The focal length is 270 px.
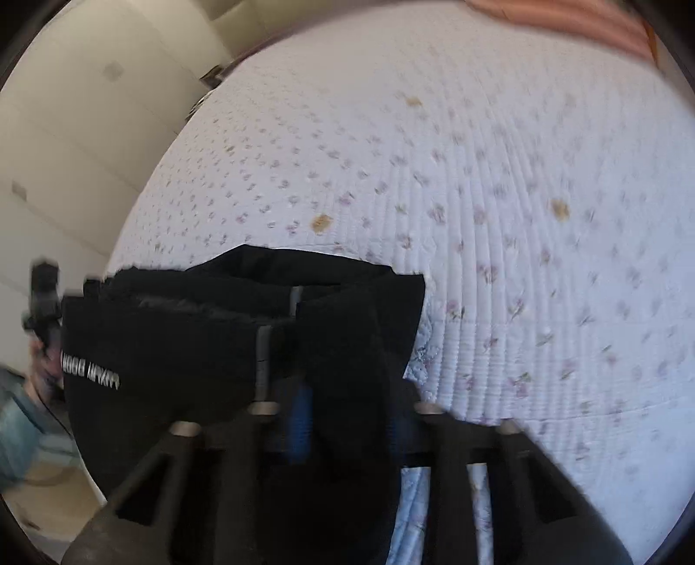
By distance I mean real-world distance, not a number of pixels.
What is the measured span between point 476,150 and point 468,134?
0.101 feet

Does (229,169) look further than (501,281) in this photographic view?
Yes

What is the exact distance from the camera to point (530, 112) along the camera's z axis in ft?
0.749

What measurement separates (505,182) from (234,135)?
0.519 metres

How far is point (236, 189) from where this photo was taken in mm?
362

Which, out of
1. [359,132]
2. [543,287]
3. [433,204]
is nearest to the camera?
[543,287]

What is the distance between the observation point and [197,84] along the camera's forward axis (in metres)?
1.429

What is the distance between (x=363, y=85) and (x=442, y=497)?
520 mm

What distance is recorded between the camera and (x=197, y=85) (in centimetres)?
142.9

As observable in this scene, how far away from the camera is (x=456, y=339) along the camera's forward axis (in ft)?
0.605

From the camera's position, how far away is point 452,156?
24.4 cm

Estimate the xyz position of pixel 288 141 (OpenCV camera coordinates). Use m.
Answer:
(-0.090, -0.239, 0.362)

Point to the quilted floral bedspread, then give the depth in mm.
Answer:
[521, 217], 195 mm

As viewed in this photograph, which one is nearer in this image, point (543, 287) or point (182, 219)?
point (543, 287)

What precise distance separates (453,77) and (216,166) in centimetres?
44.9

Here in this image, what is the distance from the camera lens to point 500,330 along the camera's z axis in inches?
6.83

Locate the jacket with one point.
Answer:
(195,330)

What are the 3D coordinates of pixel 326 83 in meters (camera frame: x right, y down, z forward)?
(-0.041, -0.426, 0.419)

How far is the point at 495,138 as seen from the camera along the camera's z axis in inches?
9.15
